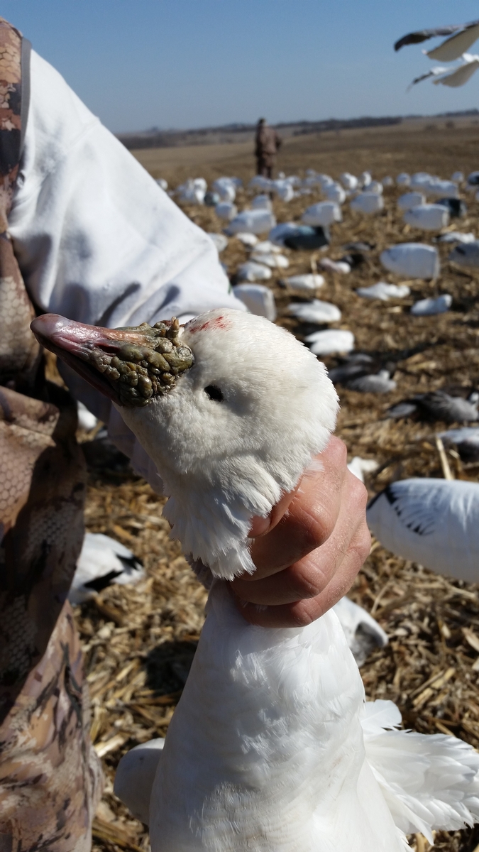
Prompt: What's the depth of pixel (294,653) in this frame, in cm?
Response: 90.0 centimeters

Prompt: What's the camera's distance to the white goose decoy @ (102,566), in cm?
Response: 198.9 centimeters

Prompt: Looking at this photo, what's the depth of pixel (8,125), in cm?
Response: 105.4 centimeters

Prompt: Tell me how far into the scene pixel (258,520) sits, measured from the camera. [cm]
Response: 82.5 centimeters

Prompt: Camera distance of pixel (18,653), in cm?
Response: 112.6 centimeters

